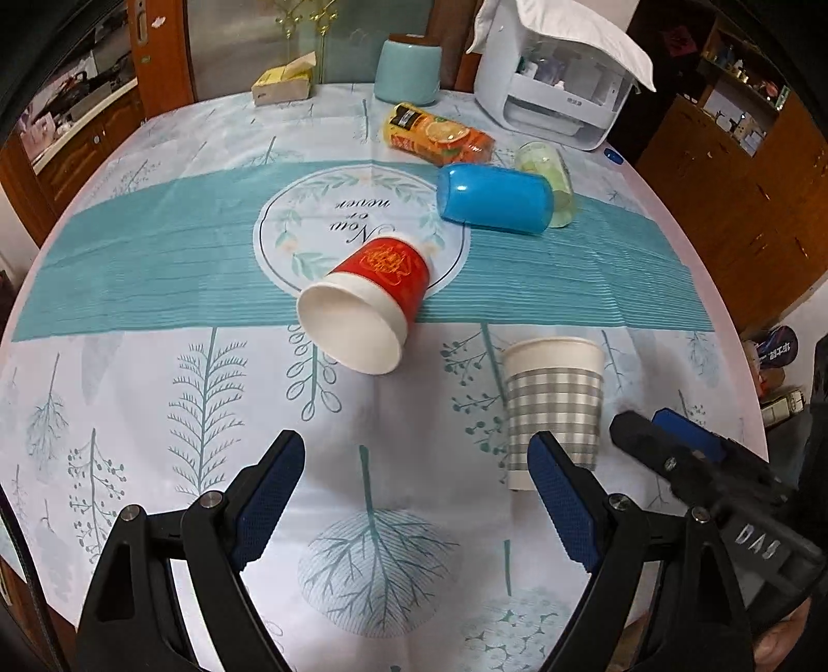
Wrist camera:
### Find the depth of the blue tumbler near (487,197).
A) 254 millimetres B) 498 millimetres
A)

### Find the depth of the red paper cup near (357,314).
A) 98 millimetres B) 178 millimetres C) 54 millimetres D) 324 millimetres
B)

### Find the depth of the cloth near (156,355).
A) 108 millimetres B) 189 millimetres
B)

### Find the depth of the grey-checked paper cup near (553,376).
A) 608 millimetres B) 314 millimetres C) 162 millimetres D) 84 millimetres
C)

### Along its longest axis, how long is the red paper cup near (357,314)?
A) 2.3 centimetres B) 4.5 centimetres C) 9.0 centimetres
C)

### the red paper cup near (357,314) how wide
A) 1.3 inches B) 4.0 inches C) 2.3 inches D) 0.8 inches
C)

